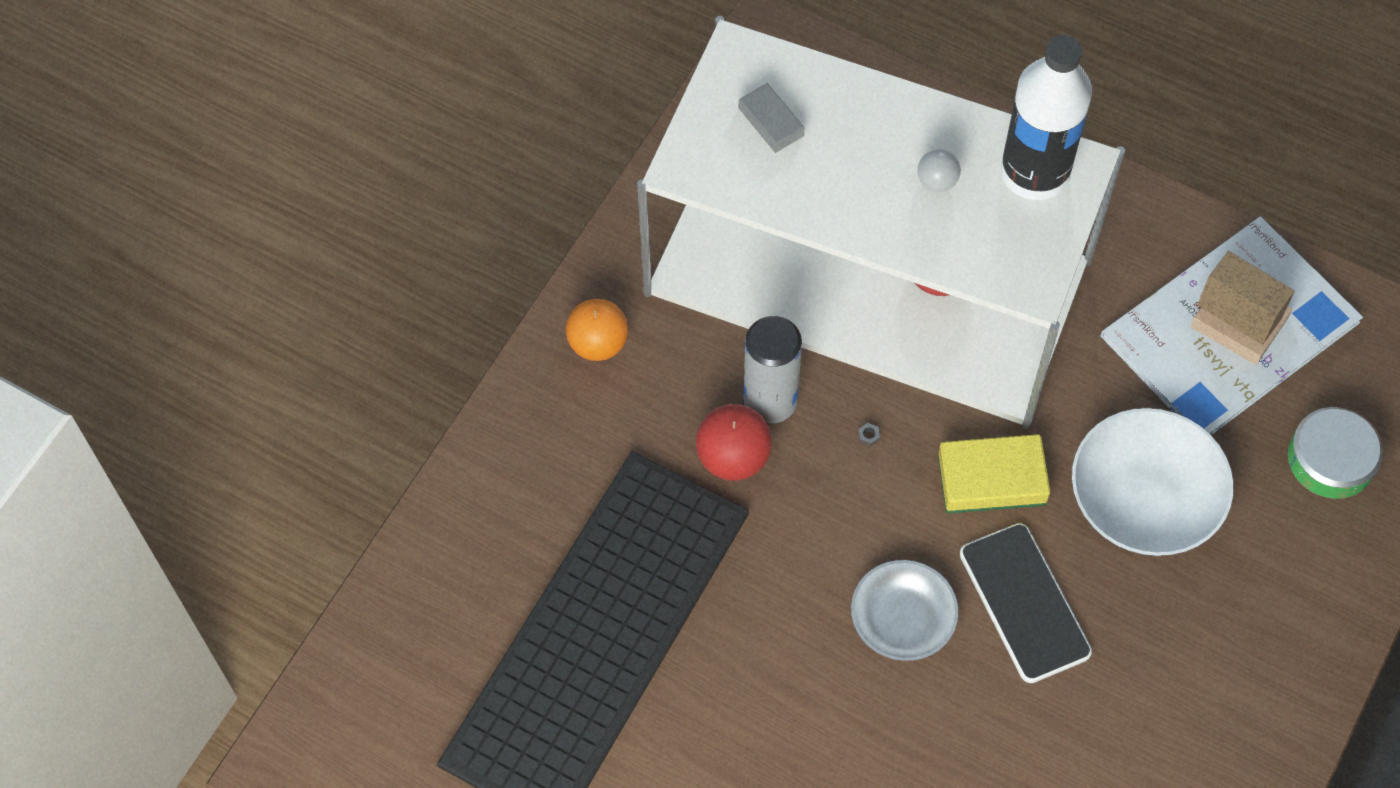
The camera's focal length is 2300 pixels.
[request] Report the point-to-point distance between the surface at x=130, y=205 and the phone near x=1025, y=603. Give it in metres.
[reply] 1.73
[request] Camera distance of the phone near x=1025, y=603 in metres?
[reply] 2.16
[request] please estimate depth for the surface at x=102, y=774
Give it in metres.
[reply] 2.74
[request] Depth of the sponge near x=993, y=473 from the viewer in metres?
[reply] 2.20
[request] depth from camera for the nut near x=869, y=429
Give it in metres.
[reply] 2.24
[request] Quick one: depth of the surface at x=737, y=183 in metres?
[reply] 2.12
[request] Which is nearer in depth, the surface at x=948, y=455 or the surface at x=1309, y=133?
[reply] surface at x=948, y=455
